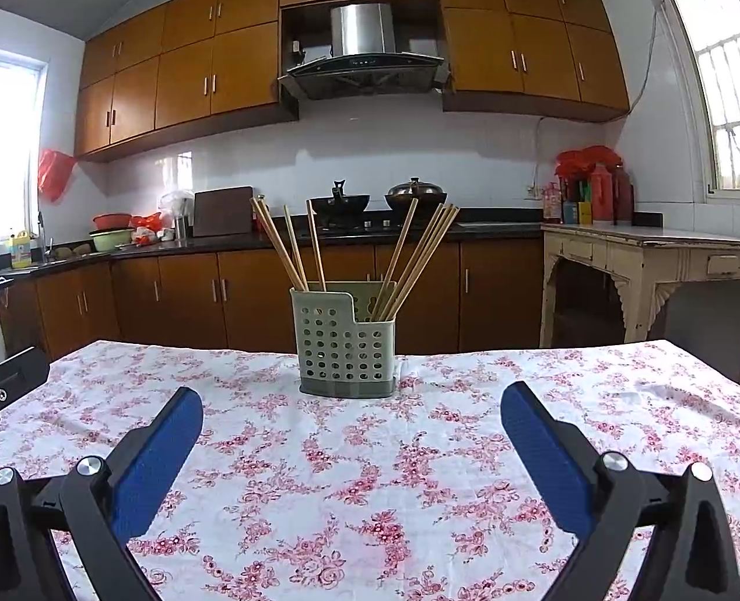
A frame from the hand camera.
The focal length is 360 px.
Seen from the camera, the spot at pixel 487,338 lies at a depth of 5.3 ft.
The straight-line distance between the spot at pixel 248,135 and the spot at pixel 553,77 is 6.0 ft.
Looking through the camera, the spot at pixel 464,373 is about 1.7 ft away.
Subtracting the depth of the spot at pixel 514,404 from that of the spot at pixel 553,77 gives 4.5 ft.
The spot at pixel 487,338 and the spot at pixel 464,373 sit about 3.9 ft from each other.
